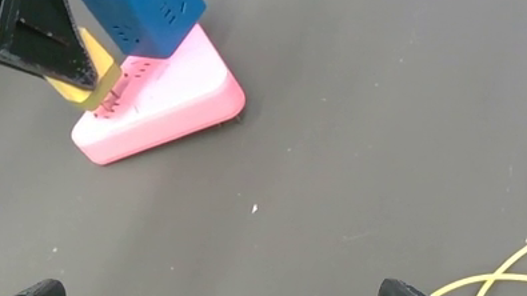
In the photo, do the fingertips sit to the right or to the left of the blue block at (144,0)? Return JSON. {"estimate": "right"}
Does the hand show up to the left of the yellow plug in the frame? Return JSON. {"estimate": false}
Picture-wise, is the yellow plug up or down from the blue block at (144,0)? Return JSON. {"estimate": "down"}
